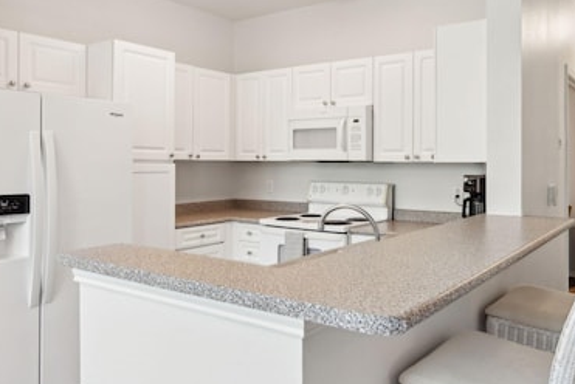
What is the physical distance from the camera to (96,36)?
3.93m

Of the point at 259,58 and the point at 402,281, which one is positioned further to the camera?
the point at 259,58

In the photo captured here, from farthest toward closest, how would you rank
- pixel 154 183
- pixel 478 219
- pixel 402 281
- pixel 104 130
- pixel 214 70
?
pixel 214 70 > pixel 154 183 > pixel 104 130 > pixel 478 219 > pixel 402 281

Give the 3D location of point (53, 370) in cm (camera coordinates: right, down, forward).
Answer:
(-117, 91, 283)

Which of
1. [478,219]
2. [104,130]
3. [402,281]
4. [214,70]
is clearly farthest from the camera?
[214,70]

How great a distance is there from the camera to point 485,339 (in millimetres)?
1444

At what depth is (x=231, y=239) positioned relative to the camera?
13.8ft

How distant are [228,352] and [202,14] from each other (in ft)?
13.3

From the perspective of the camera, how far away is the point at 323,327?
108cm

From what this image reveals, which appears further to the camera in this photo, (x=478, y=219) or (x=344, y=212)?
(x=344, y=212)

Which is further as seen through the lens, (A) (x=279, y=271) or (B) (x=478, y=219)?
(B) (x=478, y=219)

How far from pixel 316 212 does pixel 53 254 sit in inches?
80.8

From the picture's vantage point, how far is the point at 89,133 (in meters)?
2.89

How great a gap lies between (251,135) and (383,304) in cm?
356

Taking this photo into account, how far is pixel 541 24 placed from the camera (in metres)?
2.64

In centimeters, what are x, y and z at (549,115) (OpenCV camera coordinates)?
(159, -46, 282)

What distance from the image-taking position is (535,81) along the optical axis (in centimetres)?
252

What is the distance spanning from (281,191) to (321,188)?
56 cm

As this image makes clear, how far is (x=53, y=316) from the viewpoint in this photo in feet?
9.20

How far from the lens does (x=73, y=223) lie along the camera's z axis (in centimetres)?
285

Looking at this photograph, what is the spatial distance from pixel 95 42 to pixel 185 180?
1.34 meters

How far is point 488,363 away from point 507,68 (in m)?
1.60

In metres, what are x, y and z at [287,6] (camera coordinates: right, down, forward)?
(0.01, -1.66, 4.42)
